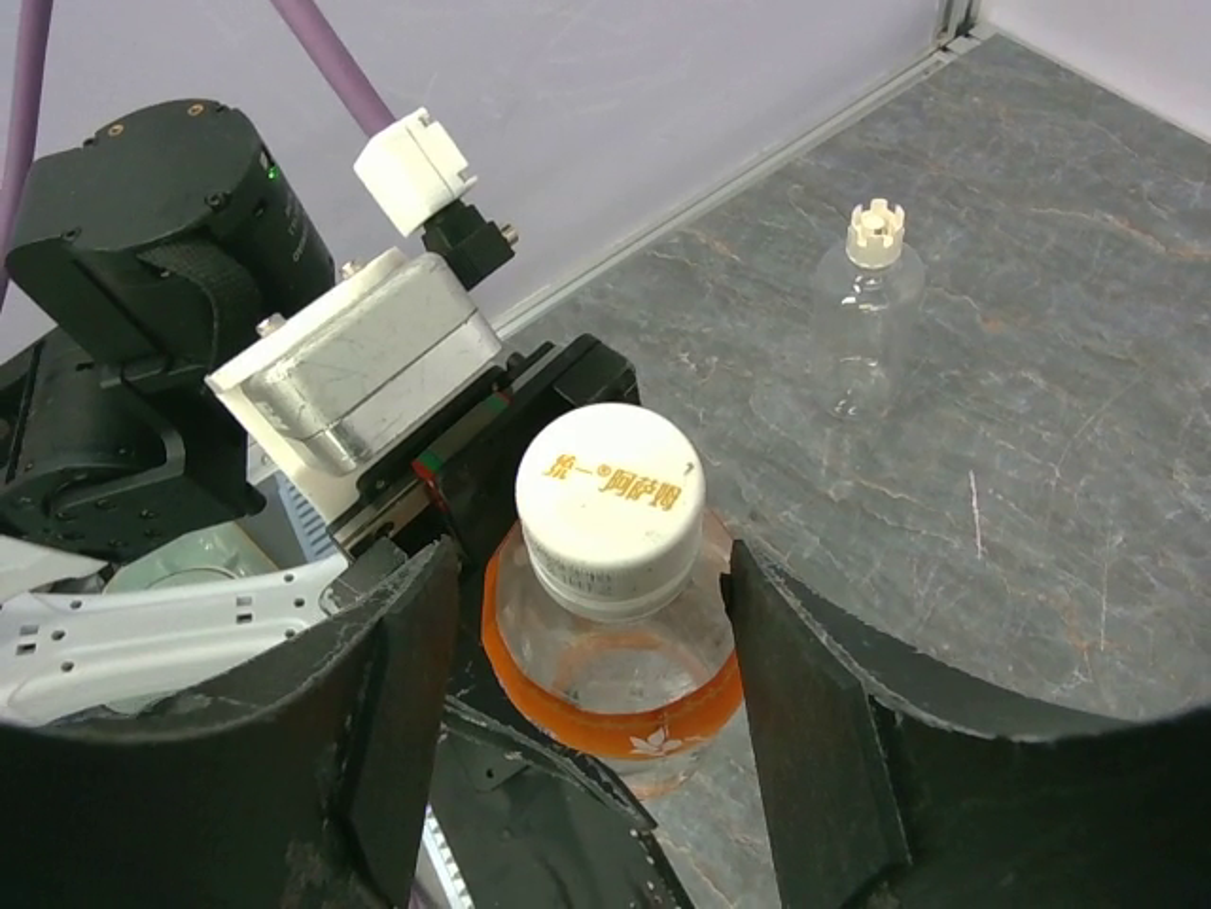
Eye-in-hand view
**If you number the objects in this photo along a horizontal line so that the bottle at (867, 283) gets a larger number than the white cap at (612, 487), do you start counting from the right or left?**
left

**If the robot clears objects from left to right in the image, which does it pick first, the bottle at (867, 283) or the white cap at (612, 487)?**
the white cap

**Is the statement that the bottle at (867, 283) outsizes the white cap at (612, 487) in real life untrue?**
no

